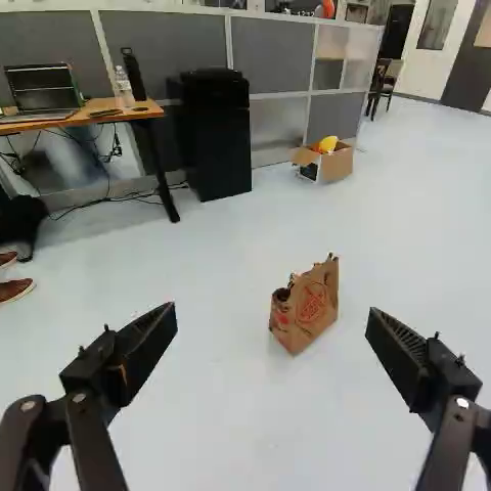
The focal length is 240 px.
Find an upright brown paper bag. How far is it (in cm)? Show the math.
Position in the image: (305, 309)
Endpoints: (273, 334), (337, 275)
Size in pixels = √((337 − 273)² + (334 − 275)²) = 87 px
Actual size ≈ 36.5 cm
Depth = focal length × actual size / size in pixels = 240 × 36.5 / 87 = 100.7 cm
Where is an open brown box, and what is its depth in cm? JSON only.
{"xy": [337, 165], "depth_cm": 223.5}
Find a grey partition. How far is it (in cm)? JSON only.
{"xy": [186, 45], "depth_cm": 163.6}
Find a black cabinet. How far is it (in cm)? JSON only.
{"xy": [220, 153], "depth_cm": 179.3}
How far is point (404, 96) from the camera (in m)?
6.907
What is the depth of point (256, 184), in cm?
224.7
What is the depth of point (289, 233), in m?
1.681
